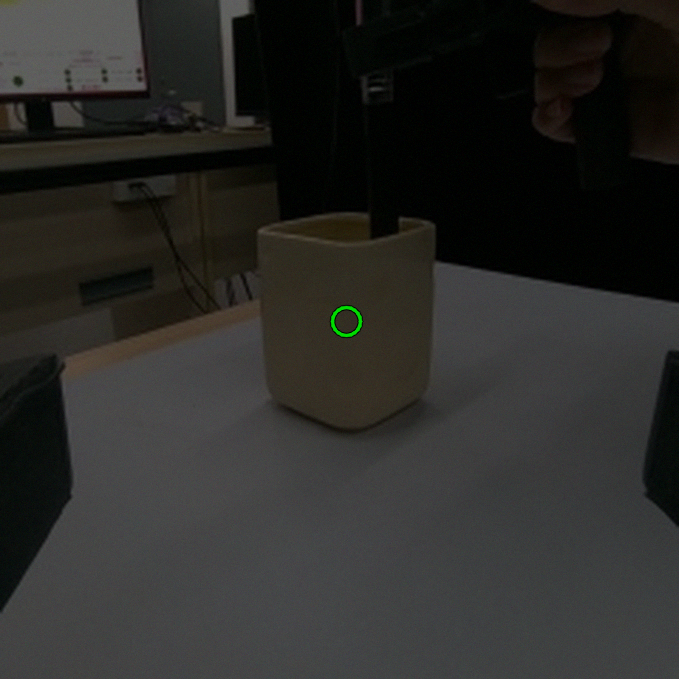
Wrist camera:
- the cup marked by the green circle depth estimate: 318mm
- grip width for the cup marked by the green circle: 97mm
